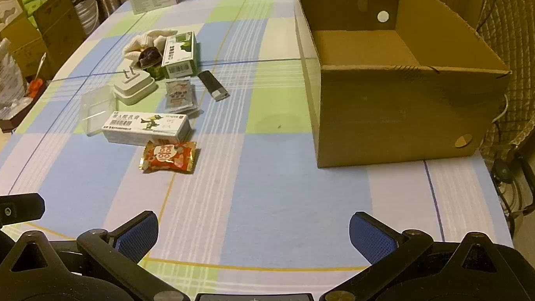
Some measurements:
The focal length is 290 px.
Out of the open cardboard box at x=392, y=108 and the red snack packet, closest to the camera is the open cardboard box.
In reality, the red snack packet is 0.033m wide.
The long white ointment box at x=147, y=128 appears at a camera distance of 0.361m.
